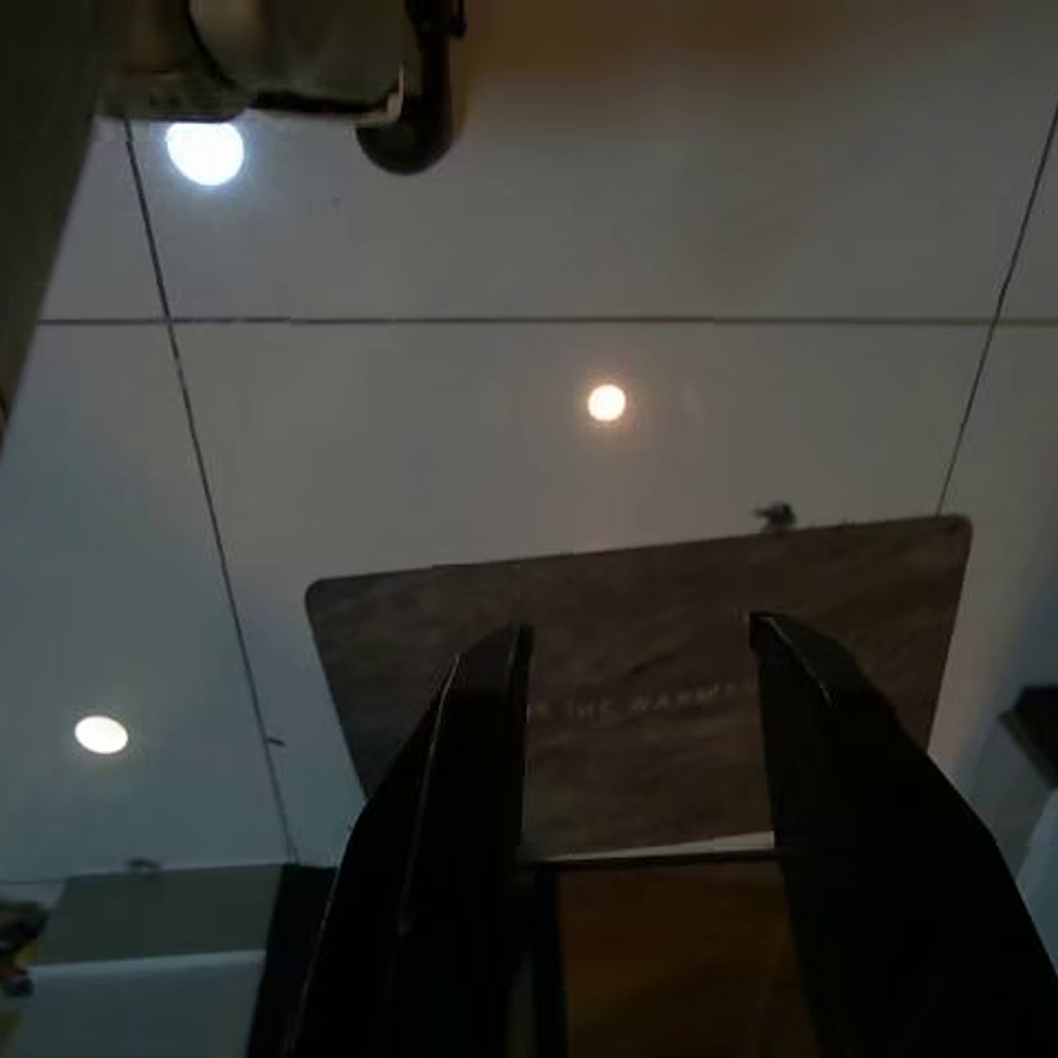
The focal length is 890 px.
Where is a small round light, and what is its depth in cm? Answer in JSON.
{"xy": [208, 153], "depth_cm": 55.8}
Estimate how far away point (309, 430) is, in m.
0.664
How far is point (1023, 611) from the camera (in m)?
0.811
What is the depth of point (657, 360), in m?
0.648
